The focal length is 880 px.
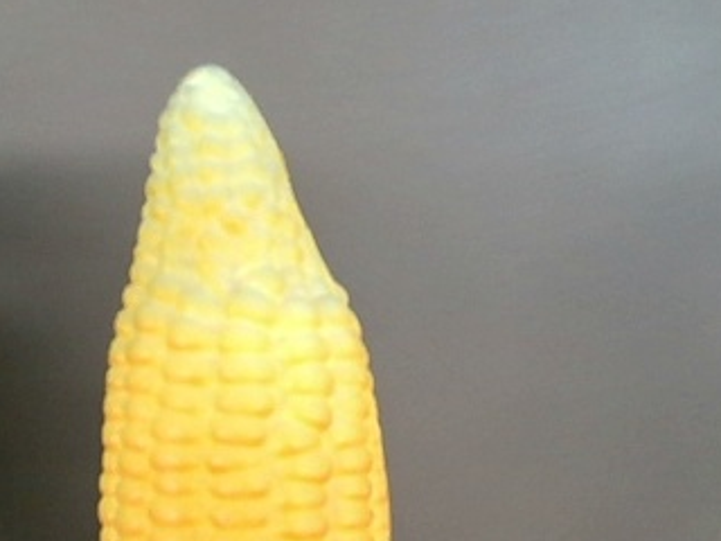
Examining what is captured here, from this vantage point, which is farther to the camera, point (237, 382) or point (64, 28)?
point (64, 28)

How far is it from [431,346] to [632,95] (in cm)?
11.8

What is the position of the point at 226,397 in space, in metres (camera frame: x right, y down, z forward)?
(-0.017, 0.017, 0.112)

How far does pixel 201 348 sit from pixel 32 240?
9.14 inches

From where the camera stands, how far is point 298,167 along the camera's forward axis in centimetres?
32.4

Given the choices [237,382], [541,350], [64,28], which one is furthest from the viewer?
[541,350]

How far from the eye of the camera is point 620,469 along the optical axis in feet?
1.151

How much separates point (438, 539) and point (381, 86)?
0.592ft

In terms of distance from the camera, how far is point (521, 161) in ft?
1.075

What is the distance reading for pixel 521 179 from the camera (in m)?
0.329

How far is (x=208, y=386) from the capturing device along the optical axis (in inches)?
4.44

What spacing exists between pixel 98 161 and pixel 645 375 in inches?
8.85

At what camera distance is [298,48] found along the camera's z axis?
12.46 inches

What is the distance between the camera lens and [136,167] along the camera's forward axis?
1.049ft

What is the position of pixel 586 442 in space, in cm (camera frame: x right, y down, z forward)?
(9.0, 6.9, 34.8)

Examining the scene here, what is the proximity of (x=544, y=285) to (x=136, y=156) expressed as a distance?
160 mm

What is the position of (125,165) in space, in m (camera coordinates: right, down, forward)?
(-0.087, -0.038, 0.319)

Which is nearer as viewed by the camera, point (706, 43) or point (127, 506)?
point (127, 506)

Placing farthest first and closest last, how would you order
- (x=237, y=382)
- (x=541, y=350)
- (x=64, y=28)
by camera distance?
(x=541, y=350) > (x=64, y=28) > (x=237, y=382)

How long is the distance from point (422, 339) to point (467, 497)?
2.70 inches

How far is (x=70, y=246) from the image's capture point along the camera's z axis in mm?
323

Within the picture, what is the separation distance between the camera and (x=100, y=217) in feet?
1.056

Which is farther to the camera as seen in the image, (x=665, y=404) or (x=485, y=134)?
(x=665, y=404)
